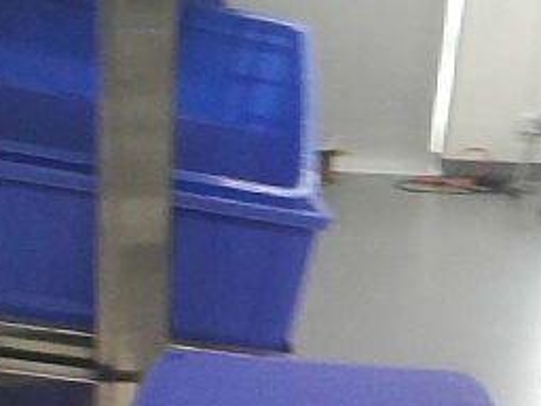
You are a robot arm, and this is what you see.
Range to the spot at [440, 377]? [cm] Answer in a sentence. The spot at [440, 377] lies at roughly 11.6 cm from the camera.
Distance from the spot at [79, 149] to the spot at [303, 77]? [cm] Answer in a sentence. The 3D distance between the spot at [303, 77] and the spot at [79, 149] comes to 26.7 cm.
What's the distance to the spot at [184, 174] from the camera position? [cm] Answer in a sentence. Measured from the camera, the spot at [184, 174] is 99.0 cm away.
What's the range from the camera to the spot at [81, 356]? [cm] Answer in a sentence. The distance from the camera to the spot at [81, 356] comes out to 97.8 cm.
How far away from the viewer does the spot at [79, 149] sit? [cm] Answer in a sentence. Seen from the camera, the spot at [79, 149] lies at a depth of 119.8 cm.
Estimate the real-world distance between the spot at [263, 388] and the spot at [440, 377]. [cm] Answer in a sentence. The spot at [440, 377] lies at a distance from the spot at [263, 388] of about 2.1 cm.
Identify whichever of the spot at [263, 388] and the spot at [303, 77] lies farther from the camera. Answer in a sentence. Ranking the spot at [263, 388] and the spot at [303, 77] by depth, the farther comes out as the spot at [303, 77].
